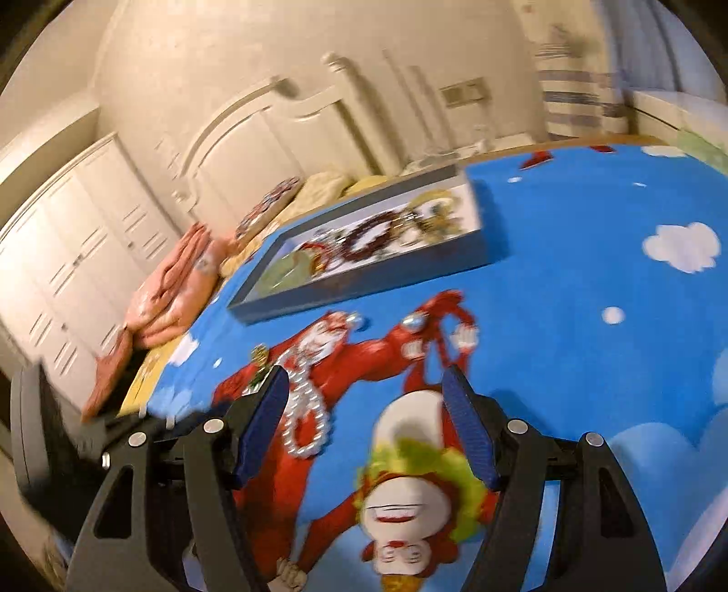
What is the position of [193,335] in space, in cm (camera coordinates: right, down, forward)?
(-28.0, 5.6, 39.1)

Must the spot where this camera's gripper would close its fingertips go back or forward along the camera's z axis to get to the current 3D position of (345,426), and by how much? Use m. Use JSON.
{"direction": "forward", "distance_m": 0.033}

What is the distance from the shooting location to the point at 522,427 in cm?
6.9

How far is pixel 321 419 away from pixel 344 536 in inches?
3.14

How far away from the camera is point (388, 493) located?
11.8 cm

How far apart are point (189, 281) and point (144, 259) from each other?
126.2 centimetres

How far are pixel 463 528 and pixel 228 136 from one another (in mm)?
1601

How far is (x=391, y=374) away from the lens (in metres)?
0.175

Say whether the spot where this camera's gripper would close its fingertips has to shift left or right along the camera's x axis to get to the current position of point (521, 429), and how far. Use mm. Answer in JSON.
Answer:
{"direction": "right", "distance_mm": 46}

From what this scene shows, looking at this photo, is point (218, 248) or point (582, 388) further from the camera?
point (218, 248)

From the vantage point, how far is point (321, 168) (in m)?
1.160

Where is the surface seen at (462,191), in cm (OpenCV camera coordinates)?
(11.2, -12.8, 29.7)

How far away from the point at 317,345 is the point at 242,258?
0.982 m

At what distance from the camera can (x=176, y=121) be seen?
1.167 m

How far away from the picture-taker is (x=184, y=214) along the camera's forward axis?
172.2 cm

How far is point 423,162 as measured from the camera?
35.92 inches

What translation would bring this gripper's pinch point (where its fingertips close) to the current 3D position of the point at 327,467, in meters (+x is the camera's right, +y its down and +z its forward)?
(-0.024, 0.062, 0.015)

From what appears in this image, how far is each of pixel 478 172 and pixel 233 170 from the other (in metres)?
1.426

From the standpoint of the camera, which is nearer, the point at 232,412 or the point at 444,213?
the point at 232,412

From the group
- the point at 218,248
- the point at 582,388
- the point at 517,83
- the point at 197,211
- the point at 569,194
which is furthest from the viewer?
the point at 197,211

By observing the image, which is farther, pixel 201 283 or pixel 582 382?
pixel 201 283

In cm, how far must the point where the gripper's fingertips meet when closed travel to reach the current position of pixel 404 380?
4.6

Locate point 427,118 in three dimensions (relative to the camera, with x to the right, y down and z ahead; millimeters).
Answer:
(231, -694, 883)

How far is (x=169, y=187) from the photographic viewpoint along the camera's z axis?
5.335 feet

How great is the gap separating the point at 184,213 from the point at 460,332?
2198 mm

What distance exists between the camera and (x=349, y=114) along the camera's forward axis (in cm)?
94.2

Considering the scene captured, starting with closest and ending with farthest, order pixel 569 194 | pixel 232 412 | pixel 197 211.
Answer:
pixel 232 412, pixel 569 194, pixel 197 211
